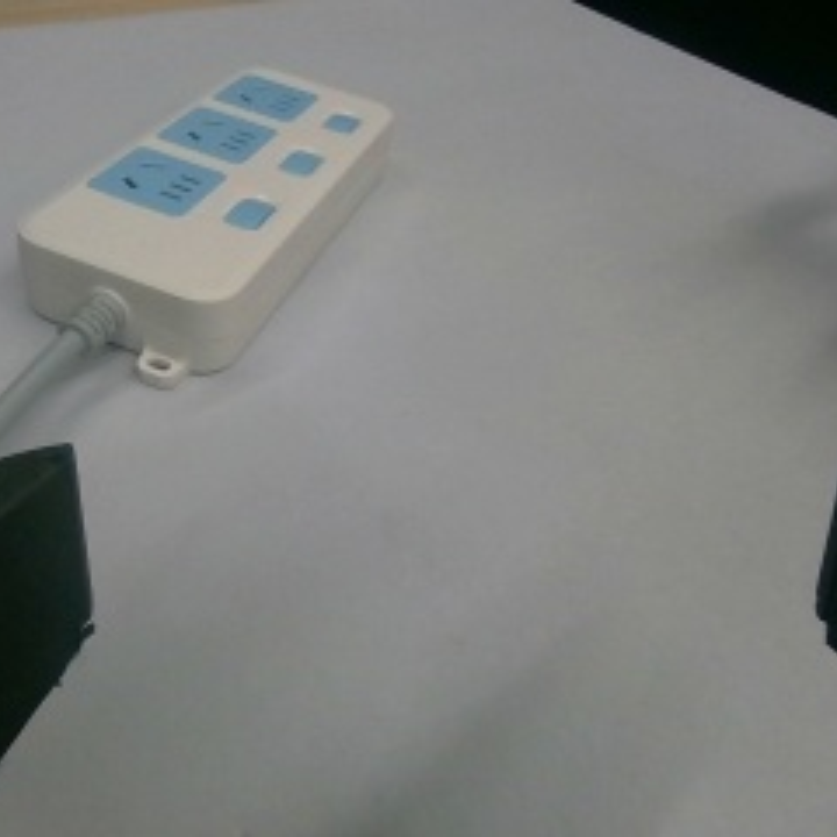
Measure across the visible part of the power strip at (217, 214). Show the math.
Real span ≈ 7.5 cm
Opposite edges: (129, 145), (296, 276)
Span in the image = √((296 - 129)² + (276 - 145)²) = 212 px
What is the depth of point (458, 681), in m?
0.177
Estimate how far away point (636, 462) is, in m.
0.241
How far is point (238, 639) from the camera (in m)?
0.175
